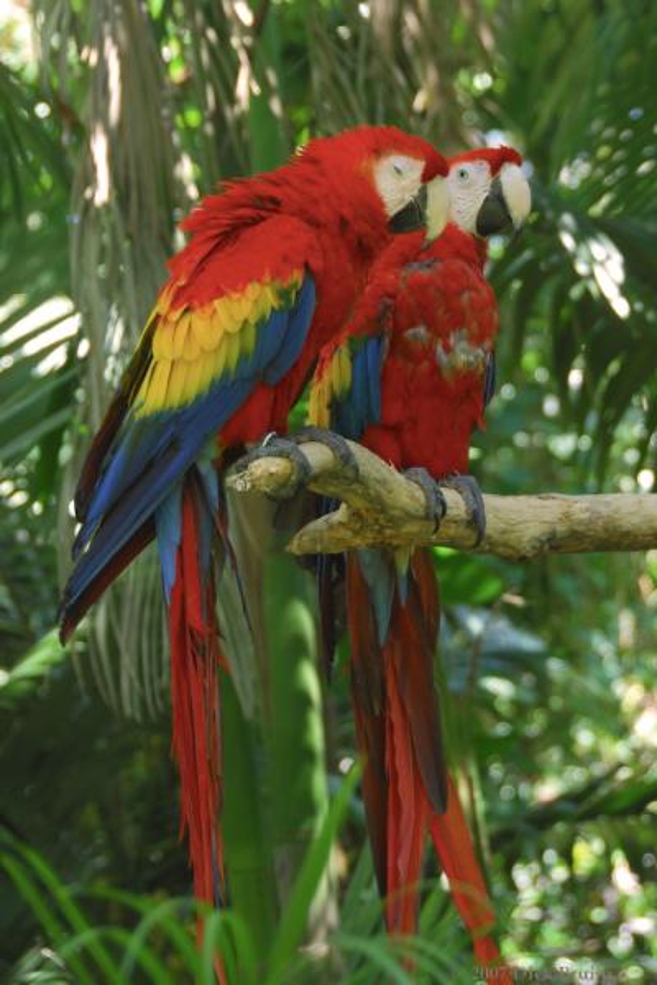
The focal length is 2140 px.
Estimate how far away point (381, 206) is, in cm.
210.9
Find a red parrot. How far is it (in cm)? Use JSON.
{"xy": [427, 437], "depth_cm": 217.8}
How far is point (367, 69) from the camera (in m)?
2.506
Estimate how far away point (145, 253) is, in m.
2.301
